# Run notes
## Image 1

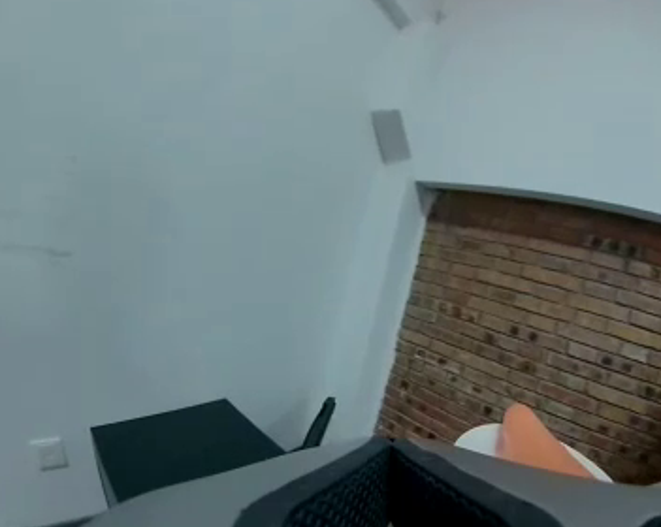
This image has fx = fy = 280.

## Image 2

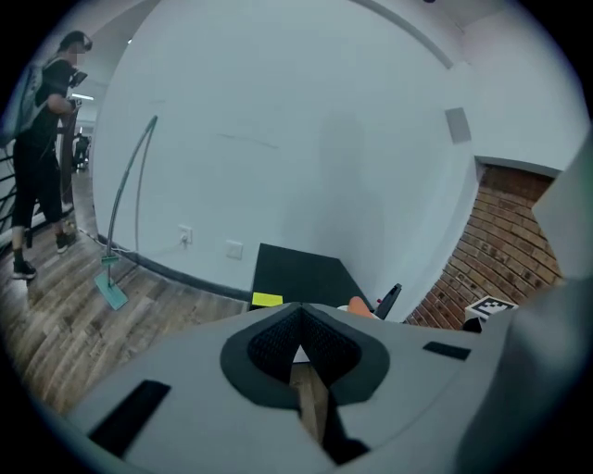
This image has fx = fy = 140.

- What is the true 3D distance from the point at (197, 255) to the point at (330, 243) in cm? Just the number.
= 70.1
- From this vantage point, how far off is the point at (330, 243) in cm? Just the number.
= 67.4
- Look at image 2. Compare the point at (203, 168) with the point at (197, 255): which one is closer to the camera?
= point at (203, 168)
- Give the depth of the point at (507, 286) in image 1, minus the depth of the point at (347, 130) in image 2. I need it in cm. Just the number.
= 44.8
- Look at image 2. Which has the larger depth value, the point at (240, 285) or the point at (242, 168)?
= point at (240, 285)
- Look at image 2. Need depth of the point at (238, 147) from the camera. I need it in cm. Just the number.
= 48.4
